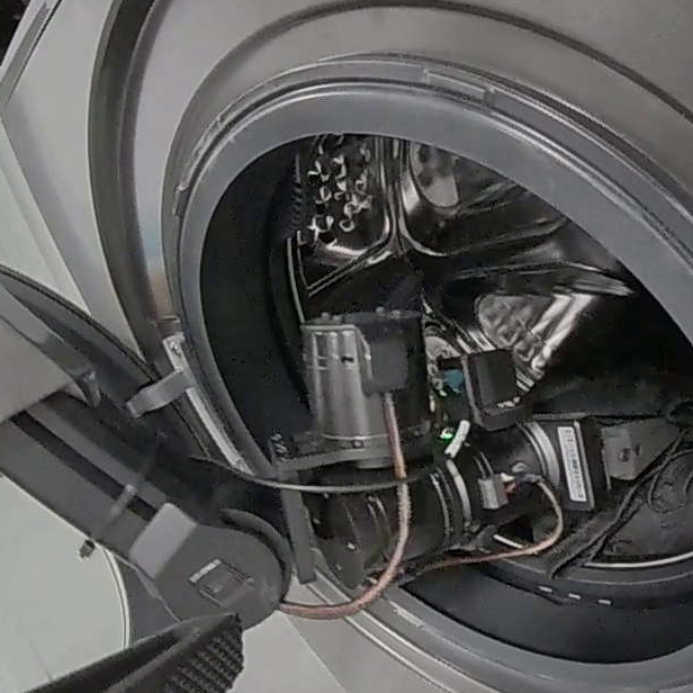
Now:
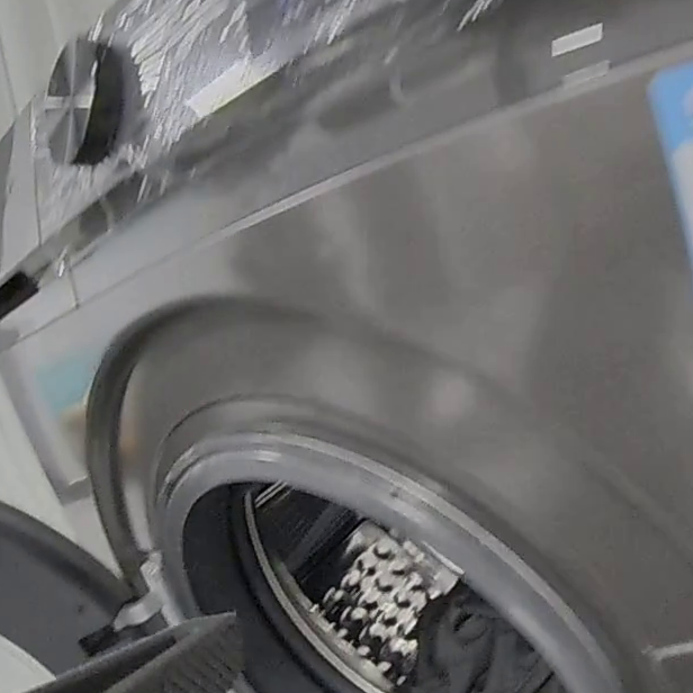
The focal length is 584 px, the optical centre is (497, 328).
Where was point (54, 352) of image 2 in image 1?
[52, 58]
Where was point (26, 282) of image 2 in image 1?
out of view
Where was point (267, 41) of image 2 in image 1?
out of view
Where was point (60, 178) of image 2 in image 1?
out of view
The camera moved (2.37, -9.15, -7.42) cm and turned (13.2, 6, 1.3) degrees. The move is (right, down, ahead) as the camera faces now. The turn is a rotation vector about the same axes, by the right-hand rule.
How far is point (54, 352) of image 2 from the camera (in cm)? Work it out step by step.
Match in image 1: (52, 58)
Lens distortion: too large to triangulate
Depth: about 31.2 cm
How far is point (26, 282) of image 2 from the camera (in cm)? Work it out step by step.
Match in image 1: out of view, so can't triangulate
Depth: about 30.2 cm
